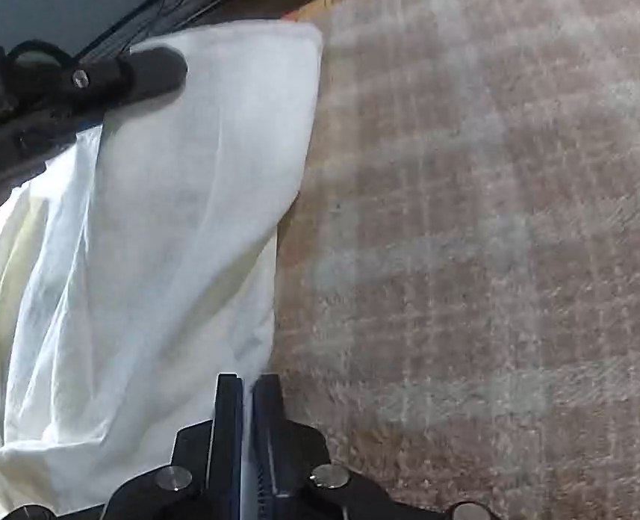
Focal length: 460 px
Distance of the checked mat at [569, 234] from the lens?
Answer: About 10.4 centimetres.
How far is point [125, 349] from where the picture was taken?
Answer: About 13.7 centimetres.
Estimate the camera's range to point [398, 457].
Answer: About 10.0 centimetres.
